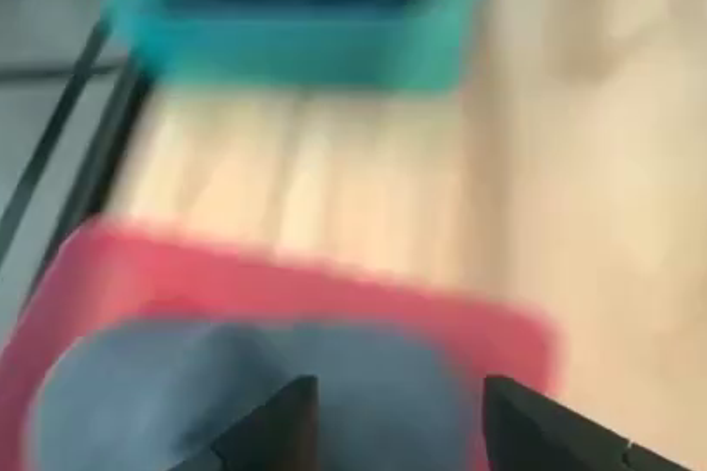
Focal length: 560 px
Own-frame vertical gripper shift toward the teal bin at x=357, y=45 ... up
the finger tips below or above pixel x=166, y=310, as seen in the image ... below
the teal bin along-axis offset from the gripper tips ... 30.2 centimeters
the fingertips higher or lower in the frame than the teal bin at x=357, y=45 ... lower
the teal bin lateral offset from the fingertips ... left: 0.8 centimeters
